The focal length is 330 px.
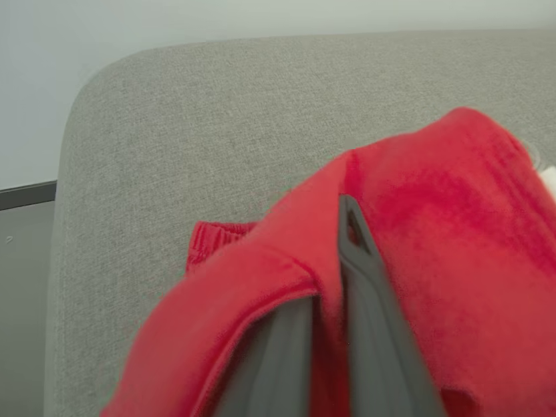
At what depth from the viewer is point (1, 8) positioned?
0.35 m

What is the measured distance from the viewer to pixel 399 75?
205 millimetres

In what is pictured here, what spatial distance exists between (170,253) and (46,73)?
416 millimetres

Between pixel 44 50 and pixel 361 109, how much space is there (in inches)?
16.26

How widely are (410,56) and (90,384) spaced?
0.26 metres

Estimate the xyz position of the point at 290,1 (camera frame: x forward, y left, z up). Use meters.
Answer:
(0.392, -0.016, 0.256)

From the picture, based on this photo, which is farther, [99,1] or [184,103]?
[99,1]

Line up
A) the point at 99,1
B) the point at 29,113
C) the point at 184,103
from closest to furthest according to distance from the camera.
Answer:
1. the point at 184,103
2. the point at 99,1
3. the point at 29,113

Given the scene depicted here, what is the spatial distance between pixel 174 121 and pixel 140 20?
276 millimetres

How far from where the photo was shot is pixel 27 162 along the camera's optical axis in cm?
57.0

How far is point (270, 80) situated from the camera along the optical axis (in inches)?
8.06

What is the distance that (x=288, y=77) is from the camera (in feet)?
0.67

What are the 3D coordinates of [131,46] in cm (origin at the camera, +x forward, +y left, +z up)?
(41.8, 18.2, 20.3)

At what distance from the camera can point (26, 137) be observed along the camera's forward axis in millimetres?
524

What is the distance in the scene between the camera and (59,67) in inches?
16.85

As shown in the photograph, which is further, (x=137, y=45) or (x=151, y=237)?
(x=137, y=45)

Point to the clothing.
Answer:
(453, 236)

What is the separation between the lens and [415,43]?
22.8 cm
